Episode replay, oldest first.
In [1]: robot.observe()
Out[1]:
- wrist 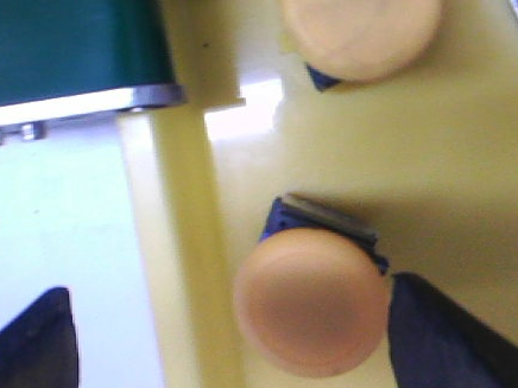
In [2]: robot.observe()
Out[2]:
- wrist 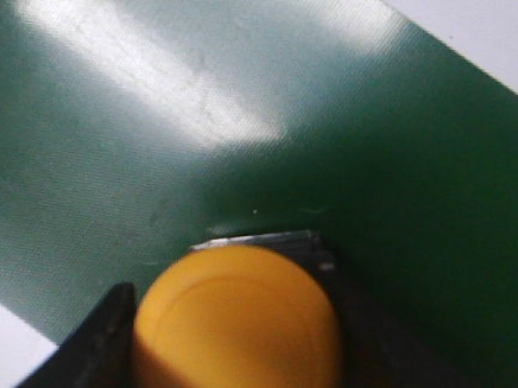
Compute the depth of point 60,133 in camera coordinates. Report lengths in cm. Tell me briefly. Point 60,133 is at a depth of 17.9 centimeters.
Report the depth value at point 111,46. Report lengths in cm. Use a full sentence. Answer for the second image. From where the picture was taken, point 111,46 is about 17.7 centimeters away.
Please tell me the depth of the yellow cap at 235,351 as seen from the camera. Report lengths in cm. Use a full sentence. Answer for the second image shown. The camera's distance to the yellow cap at 235,351 comes out to 9.5 centimeters.
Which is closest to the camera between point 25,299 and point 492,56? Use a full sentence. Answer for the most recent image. Between point 25,299 and point 492,56, the one more in the foreground is point 25,299.
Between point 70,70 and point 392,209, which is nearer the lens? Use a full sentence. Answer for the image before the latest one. Comparing how far point 392,209 and point 70,70 are from the camera, the nearer is point 70,70.
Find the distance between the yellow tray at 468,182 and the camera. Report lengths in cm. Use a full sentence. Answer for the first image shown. The camera is separated from the yellow tray at 468,182 by 21.3 centimeters.
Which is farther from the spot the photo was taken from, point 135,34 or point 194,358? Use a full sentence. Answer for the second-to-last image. Seen from the camera, of point 135,34 and point 194,358 the further one is point 194,358.
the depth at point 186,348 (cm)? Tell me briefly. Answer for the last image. Point 186,348 is at a depth of 9.5 centimeters.
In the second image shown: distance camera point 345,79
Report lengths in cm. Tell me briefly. The distance from the camera to point 345,79 is 17.6 centimeters.
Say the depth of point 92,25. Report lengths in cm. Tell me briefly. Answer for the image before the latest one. The camera's distance to point 92,25 comes out to 14.9 centimeters.
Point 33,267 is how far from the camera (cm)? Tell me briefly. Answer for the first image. The picture puts point 33,267 at a depth of 23.8 centimeters.
